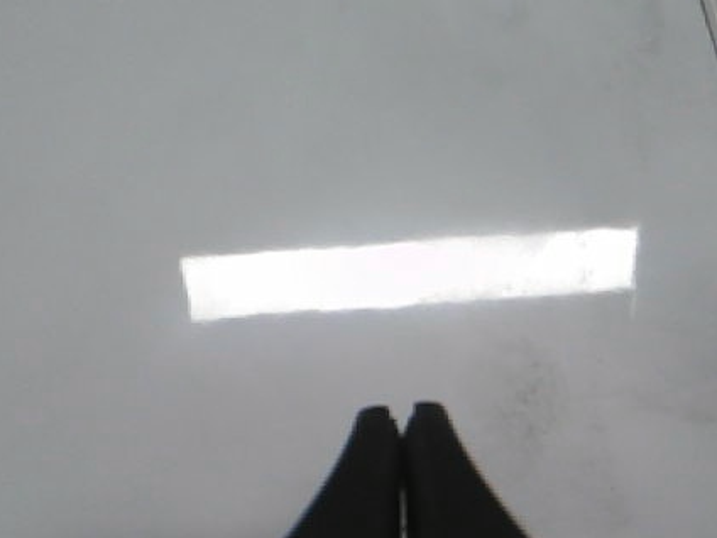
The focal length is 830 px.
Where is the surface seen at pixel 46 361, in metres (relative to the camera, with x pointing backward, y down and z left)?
(-0.269, 0.029, 0.098)

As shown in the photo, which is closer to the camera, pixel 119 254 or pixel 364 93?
pixel 119 254

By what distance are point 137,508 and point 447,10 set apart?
8.37 inches

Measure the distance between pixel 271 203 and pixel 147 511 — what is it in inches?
4.21

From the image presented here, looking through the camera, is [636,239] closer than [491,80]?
Yes

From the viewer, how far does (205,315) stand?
27.3 centimetres

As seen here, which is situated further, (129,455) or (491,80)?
(491,80)

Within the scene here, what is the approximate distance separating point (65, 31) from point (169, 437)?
172 mm

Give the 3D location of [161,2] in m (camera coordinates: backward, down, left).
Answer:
(-0.334, -0.107, 0.079)

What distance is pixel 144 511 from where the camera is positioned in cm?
24.7

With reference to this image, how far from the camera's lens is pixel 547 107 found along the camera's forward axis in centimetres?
30.2

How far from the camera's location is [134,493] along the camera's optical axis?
0.249m

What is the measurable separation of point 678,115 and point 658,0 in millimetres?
56

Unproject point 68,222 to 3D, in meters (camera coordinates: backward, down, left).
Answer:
(-0.291, -0.016, 0.099)

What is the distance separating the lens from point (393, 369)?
0.261 meters

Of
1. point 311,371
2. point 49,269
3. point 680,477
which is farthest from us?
point 49,269

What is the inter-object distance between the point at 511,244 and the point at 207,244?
103mm

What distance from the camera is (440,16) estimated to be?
0.324 metres

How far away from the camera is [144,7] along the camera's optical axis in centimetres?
33.4

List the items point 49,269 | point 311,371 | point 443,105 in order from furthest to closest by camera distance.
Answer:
point 443,105, point 49,269, point 311,371

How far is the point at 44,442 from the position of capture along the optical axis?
0.844 ft

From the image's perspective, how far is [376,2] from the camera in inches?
12.94

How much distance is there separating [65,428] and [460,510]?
200 mm
